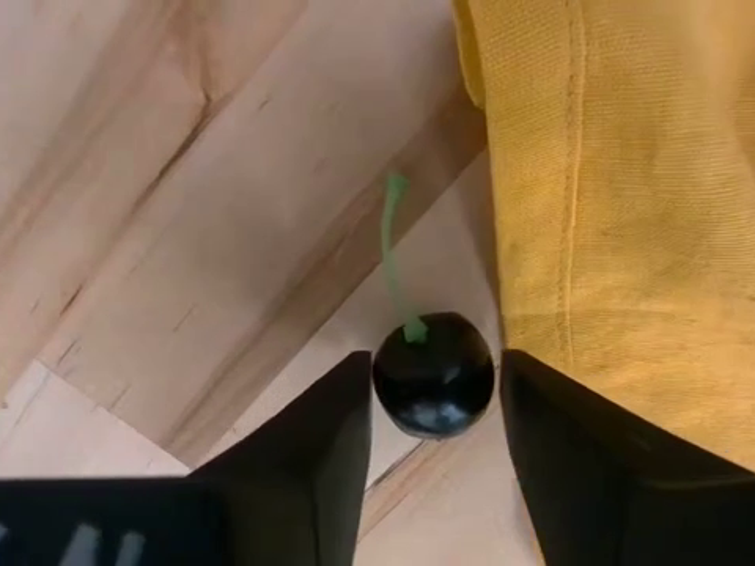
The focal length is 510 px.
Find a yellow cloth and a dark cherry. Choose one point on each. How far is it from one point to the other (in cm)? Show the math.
Yellow cloth: pixel (669, 236), depth: about 9.0 cm
Dark cherry: pixel (431, 378), depth: about 9.8 cm
Gap across the image: about 4.9 cm
Depth gap = 9.8 - 9.0 = 0.8 cm
Total distance = sqrt(gap across the image^2 + depth gap^2) = sqrt(4.9^2 + 0.8^2) = 5.0 cm
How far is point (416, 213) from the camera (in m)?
0.109
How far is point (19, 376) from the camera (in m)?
0.116
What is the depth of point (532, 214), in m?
0.094
